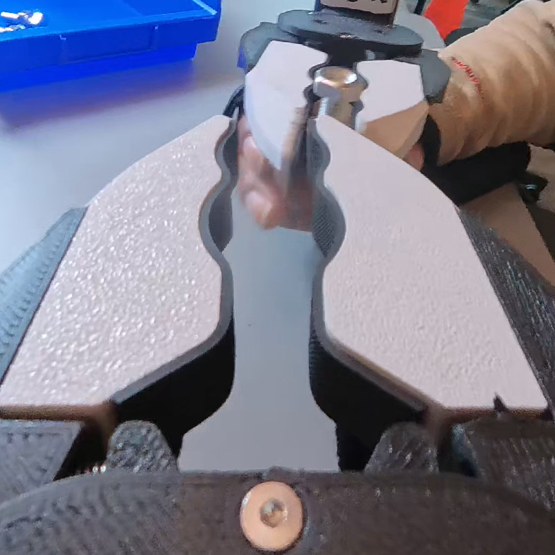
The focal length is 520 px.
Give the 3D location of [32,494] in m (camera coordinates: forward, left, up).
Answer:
(0.058, 0.024, -0.020)

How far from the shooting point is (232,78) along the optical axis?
44.5 centimetres

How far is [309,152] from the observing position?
116 mm

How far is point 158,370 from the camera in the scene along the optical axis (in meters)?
0.071

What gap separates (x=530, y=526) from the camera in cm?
5.6

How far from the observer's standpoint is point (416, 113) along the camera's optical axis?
177 millimetres

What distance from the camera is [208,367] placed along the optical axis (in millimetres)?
76

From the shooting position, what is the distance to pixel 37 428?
2.62 inches

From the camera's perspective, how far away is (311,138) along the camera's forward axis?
0.382 feet

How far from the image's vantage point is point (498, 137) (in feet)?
1.256
